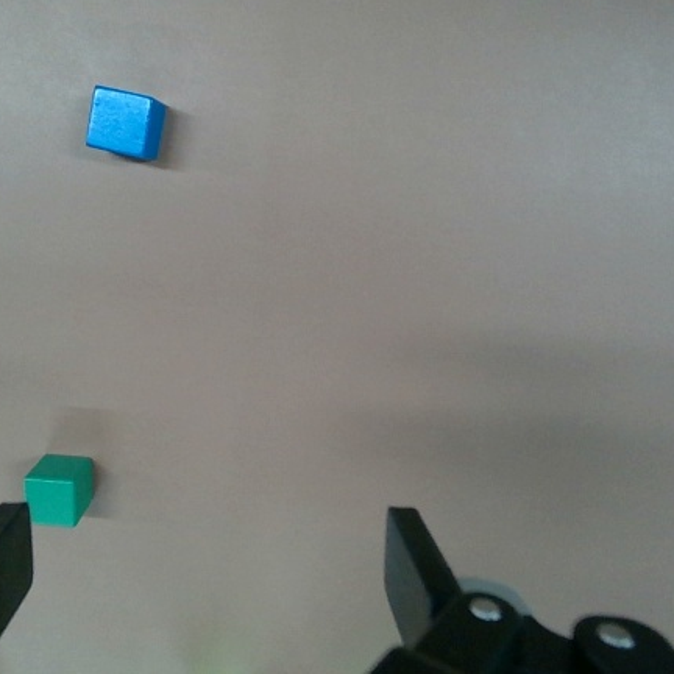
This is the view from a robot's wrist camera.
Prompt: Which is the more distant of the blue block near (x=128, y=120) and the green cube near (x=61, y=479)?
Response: the green cube

